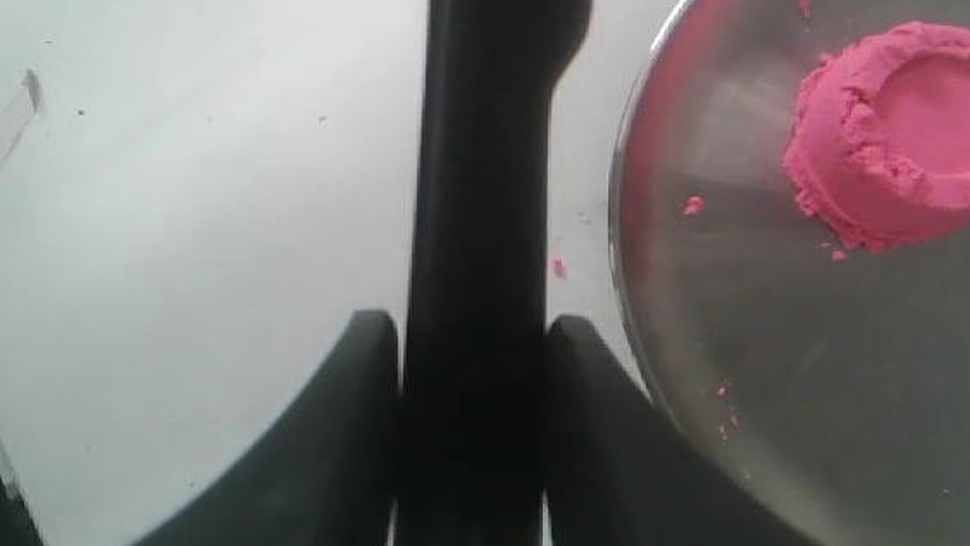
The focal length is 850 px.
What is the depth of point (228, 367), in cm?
33.3
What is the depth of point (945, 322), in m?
0.306
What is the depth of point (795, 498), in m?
0.295
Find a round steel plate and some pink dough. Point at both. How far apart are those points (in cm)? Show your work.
Round steel plate: pixel (729, 345), depth ≈ 31.2 cm
Pink dough: pixel (908, 136), depth ≈ 28.9 cm
Gap in the image plane ≈ 9.1 cm
Depth gap = 31.2 − 28.9 = 2.3 cm
Distance = √(gap in the image plane² + depth gap²) = √(9.1² + 2.3²) = 9.4 cm
